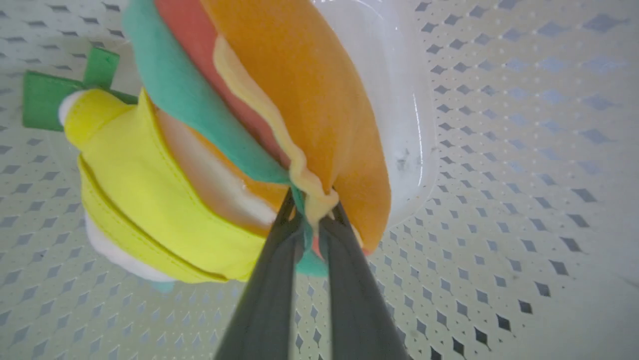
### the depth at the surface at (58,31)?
Approx. 0.115 m

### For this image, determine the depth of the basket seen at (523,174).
Approx. 0.116 m

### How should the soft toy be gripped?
Gently pinch a fabric edge.

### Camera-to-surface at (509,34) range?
Approx. 0.097 m

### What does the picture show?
A gripper reaches for colourful soft fabric items, which look like plush toys, inside a white perforated basket.

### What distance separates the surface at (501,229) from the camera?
Approx. 0.133 m

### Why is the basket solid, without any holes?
The basket isn't solid; it has many small diamond-shaped holes.

